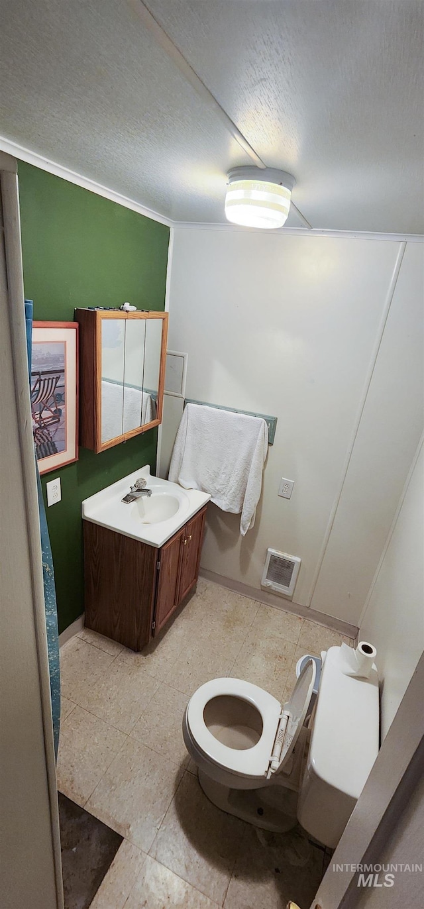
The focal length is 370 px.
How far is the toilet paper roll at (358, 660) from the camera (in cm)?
133.6
